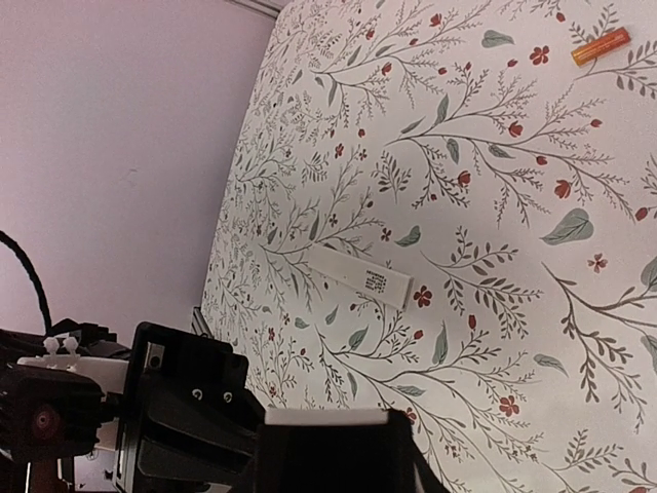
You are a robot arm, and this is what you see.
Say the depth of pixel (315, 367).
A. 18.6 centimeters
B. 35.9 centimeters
B. 35.9 centimeters
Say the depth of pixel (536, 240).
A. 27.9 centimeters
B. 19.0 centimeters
B. 19.0 centimeters
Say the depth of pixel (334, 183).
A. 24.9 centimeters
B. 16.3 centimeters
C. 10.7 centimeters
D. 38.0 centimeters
D. 38.0 centimeters
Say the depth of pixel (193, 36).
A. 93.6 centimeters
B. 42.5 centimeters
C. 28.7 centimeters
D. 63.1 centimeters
D. 63.1 centimeters
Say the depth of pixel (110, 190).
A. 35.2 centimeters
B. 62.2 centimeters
B. 62.2 centimeters
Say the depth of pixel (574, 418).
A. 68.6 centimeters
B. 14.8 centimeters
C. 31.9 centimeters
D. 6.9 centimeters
B. 14.8 centimeters
